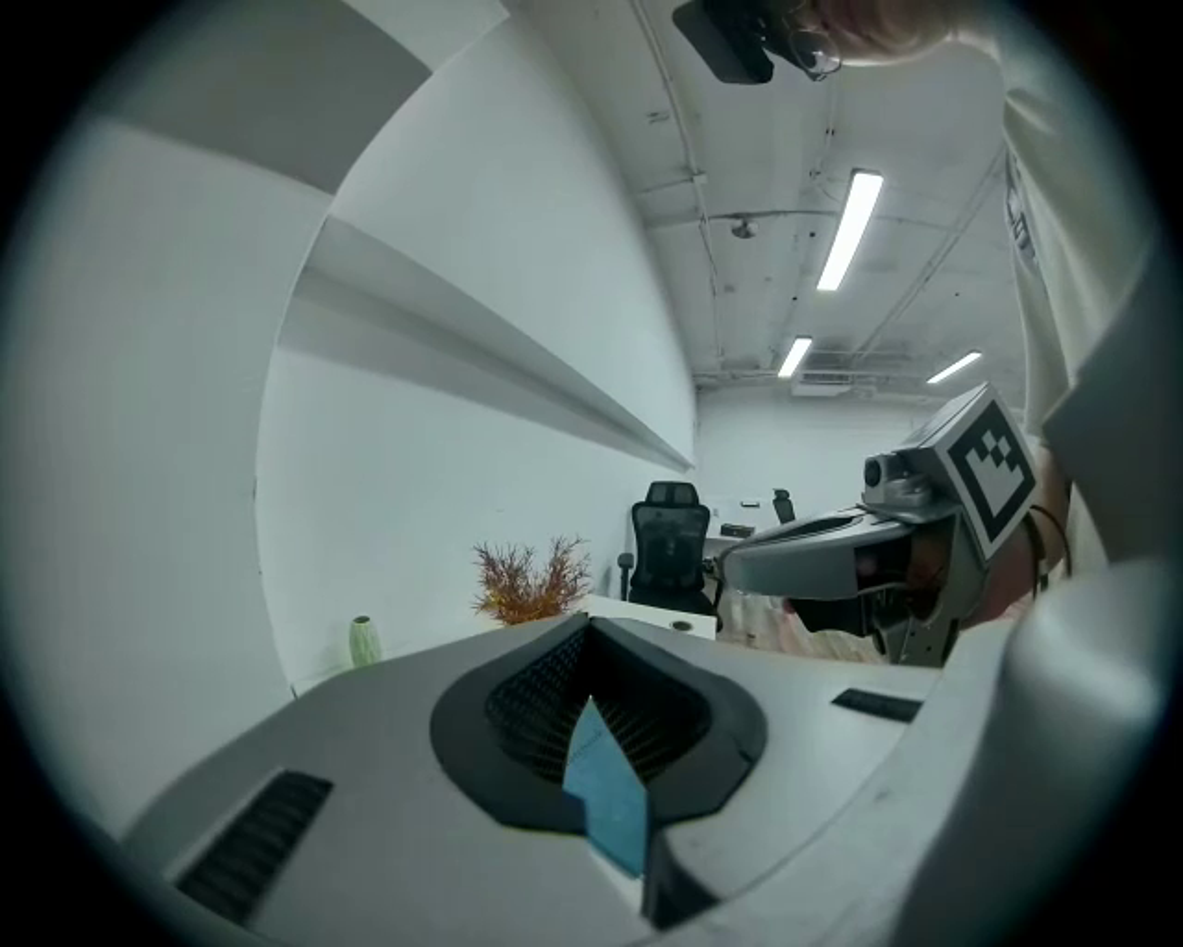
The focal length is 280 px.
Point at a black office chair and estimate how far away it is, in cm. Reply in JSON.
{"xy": [668, 546], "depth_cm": 169.3}
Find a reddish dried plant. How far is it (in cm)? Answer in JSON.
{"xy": [525, 581], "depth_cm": 46.0}
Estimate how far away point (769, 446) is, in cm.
427.8
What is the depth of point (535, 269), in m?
0.59
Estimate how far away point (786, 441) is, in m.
4.20
